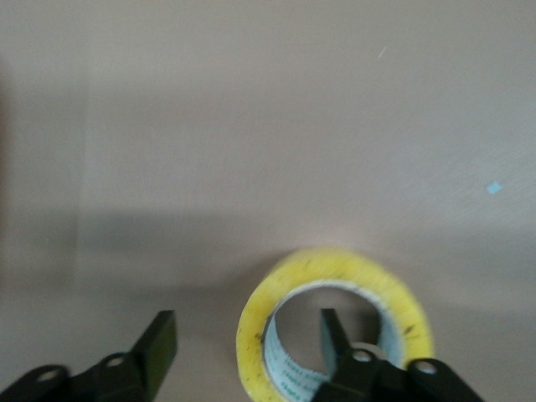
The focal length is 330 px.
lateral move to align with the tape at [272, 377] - right 12 millimeters
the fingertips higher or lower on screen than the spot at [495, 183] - lower
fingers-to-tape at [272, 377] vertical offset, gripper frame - down 32 millimeters
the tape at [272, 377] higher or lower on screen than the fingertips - lower
